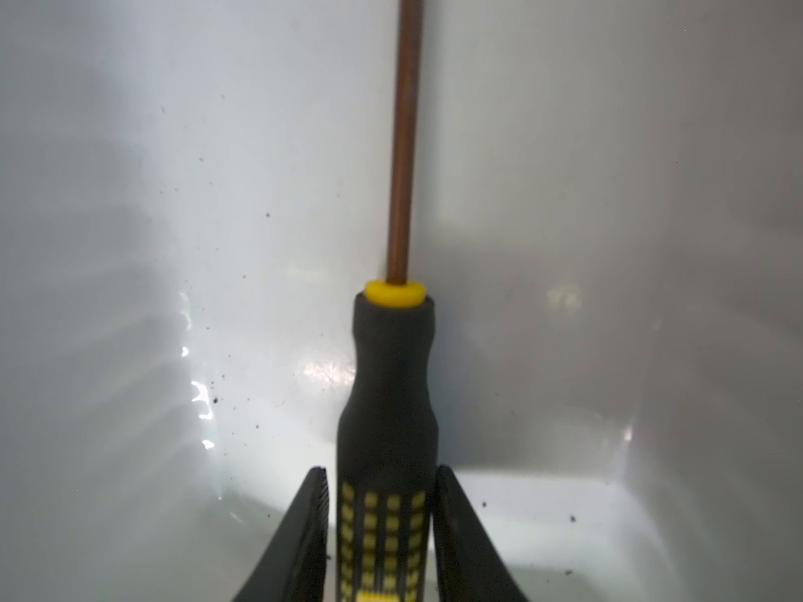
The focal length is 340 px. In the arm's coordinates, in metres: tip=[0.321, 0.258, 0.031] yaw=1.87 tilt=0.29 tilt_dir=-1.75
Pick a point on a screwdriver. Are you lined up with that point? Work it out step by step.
Screwdriver: at (389, 425)
Where the gripper would land: (385, 486)
Offset right in the picture: about 0.002 m
Offset up in the picture: about 0.023 m
Picture right, in the arm's axes = (cos(yaw), sin(yaw)) = (cos(1.87), sin(1.87)) = (-0.295, 0.956)
Picture up, in the arm's axes = (-sin(yaw), cos(yaw)) = (-0.956, -0.295)
Move = offset right * picture right + offset up * picture up = 0.002 * (-0.295, 0.956) + 0.023 * (-0.956, -0.295) = (-0.023, -0.005) m
Target = tip + move = (0.321, 0.258) + (-0.023, -0.005) = (0.298, 0.253) m
Length of the move = sqrt((-0.023)^2 + (-0.005)^2) = 0.024 m
Lined up (within 0.02 m)? 0.024 >= 0.02, so no
